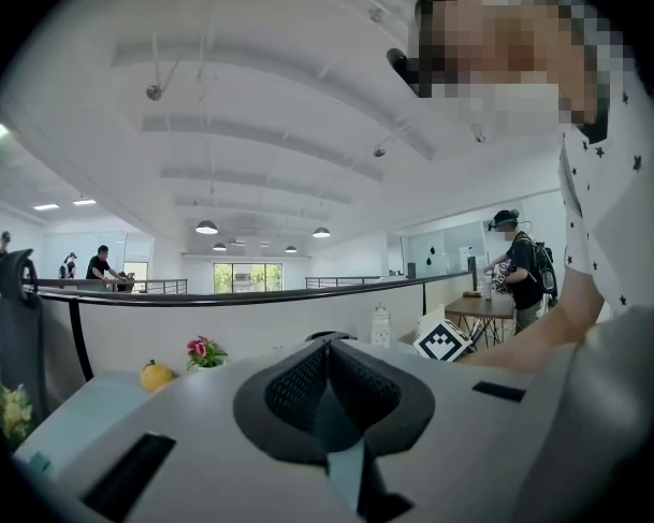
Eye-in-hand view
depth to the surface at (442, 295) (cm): 126
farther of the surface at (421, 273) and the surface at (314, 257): surface at (314, 257)
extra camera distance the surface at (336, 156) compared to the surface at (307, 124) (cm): 93
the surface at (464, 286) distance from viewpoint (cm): 167
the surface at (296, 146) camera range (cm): 287
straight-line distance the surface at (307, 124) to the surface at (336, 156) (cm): 109
